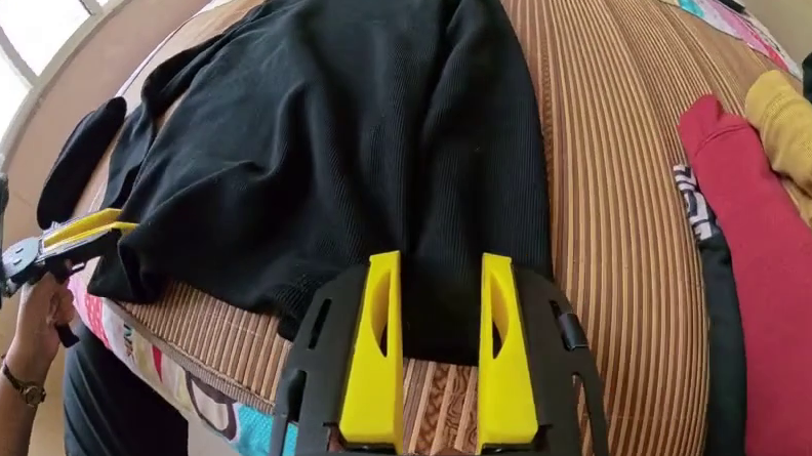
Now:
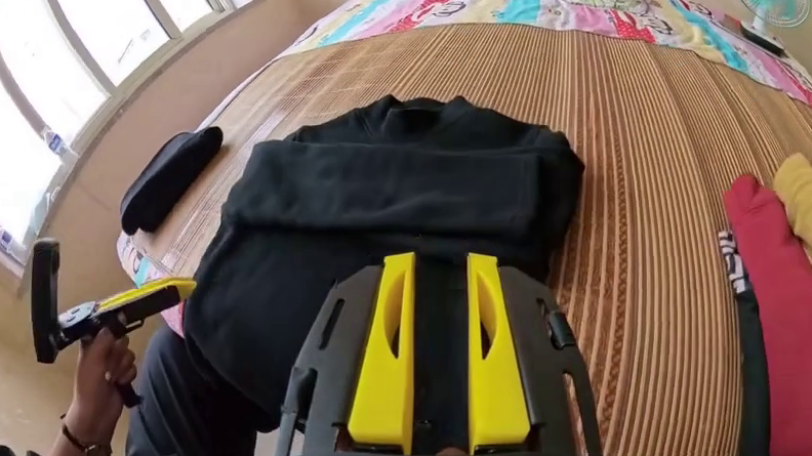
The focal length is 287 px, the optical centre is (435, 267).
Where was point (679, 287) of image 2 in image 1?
[631, 226]
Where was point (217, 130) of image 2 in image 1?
[122, 100]
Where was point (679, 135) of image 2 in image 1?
[625, 62]
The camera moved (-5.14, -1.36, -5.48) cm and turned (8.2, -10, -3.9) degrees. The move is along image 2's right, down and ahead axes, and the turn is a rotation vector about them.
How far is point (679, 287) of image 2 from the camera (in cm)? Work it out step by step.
Match in image 1: (631, 226)
Lens distortion: too large to triangulate
Estimated depth ≈ 21.6 cm
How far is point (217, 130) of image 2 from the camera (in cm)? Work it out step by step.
Match in image 1: (122, 100)
Lens distortion: too large to triangulate
Estimated depth ≈ 53.5 cm
